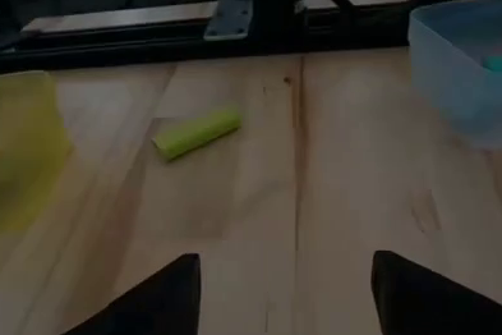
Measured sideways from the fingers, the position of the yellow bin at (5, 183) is 0.18 m left.
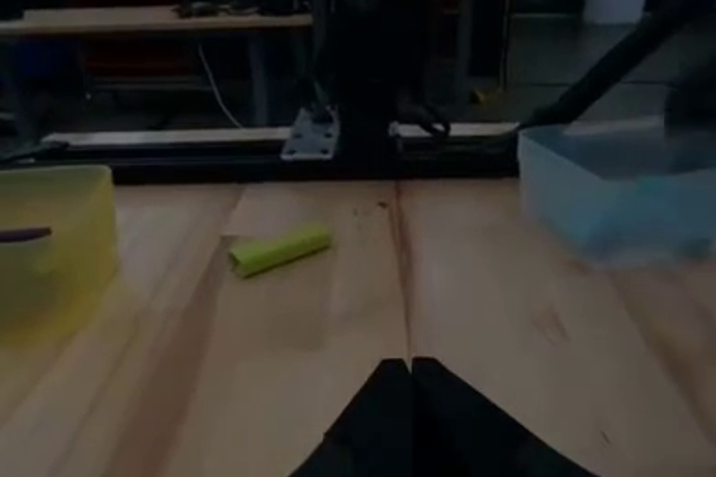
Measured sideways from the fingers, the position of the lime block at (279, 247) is 0.07 m left.
